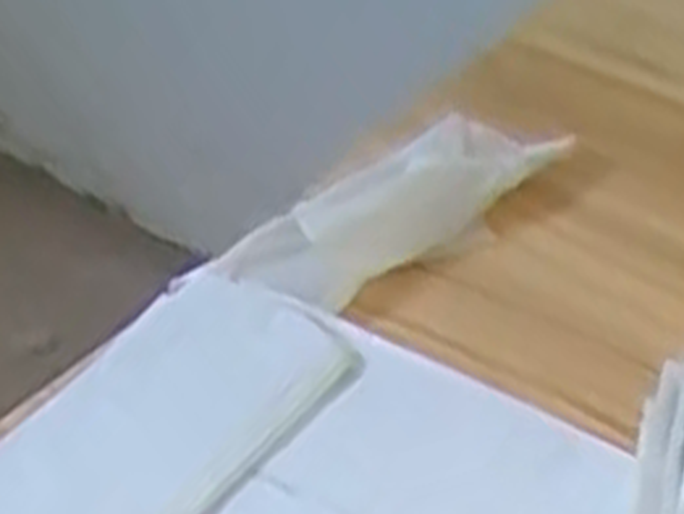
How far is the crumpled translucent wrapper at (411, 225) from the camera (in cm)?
66.6
